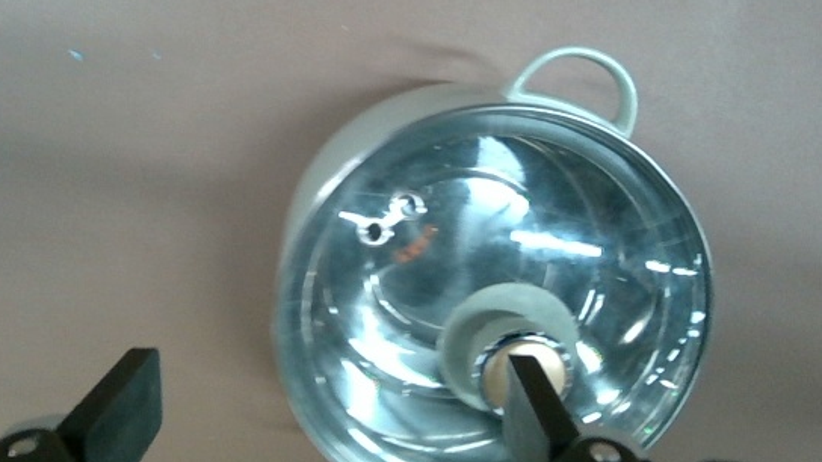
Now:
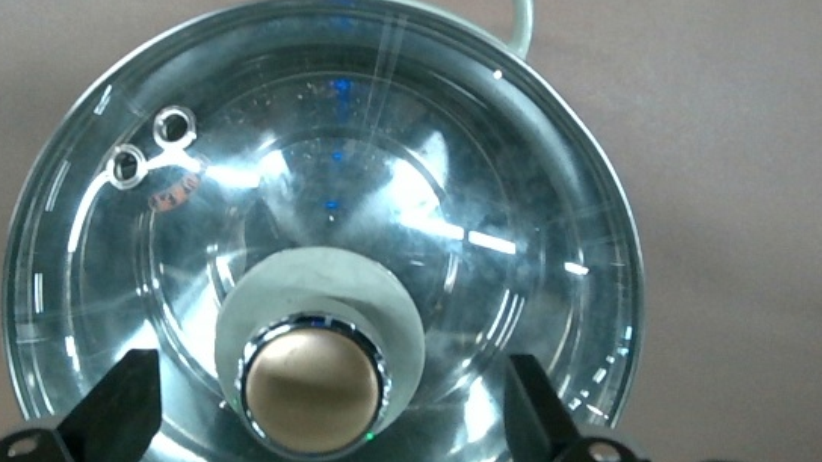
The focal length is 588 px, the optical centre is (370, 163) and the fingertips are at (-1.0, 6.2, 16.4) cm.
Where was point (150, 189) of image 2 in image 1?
[392, 247]
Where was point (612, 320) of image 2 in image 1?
[688, 313]
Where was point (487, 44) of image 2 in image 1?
[605, 132]
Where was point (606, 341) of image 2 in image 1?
[682, 328]
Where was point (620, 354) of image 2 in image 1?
[691, 336]
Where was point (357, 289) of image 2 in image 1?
[538, 309]
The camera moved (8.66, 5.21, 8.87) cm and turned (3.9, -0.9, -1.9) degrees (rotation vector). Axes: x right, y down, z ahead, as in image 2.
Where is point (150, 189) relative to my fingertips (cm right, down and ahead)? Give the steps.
In image 1: (392, 247)
Lens distortion: small
Corrected for the turn = (392, 247) rotated by (-3.9, 0.9, 1.9) degrees = (398, 289)
Shift in x = 398 - 150 = 248 px
Pixels from centre = 398 - 370 = 28 px
Depth = (focal length × move right - pixels from centre × move ahead) / shift = (588 × 8.66 - 28 × 8.87) / 248 = (5092.08 - 248.36) / 248 = 4843.72 / 248 = 19.5 cm
Right of the camera = (x - centre x) × depth / focal length = (150 - 370) × 19.5 / 588 = -7.3 cm
Down from the camera = (y - centre y) × depth / focal length = (189 - 163) × 19.5 / 588 = 0.9 cm
From the fingertips = (right, down, depth) - fingertips = (-7.3, 0.9, 19.5) - (-1.0, 6.2, 16.4) = (-6.3, -5.3, 3.1) cm
Between the fingers? no
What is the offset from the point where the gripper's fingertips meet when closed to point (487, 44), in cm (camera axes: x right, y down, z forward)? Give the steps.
In image 1: (605, 132)
Lens distortion: small
Corrected for the turn = (605, 132) rotated by (-3.9, 0.9, 1.9) degrees = (616, 180)
Shift in y = 180 - 44 = 136 px
Pixels from centre = 180 - 163 = 17 px
Depth = (focal length × move down - pixels from centre × move ahead) / shift = (588 × 5.21 - 17 × 8.87) / 136 = (3063.48 - 150.79) / 136 = 2912.69 / 136 = 21.4 cm
Right of the camera = (x - centre x) × depth / focal length = (487 - 370) × 21.4 / 588 = 4.3 cm
Down from the camera = (y - centre y) × depth / focal length = (44 - 163) × 21.4 / 588 = -4.3 cm
From the fingertips = (right, down, depth) - fingertips = (4.3, -4.3, 21.4) - (-1.0, 6.2, 16.4) = (5.3, -10.5, 5.0) cm
Between the fingers? no
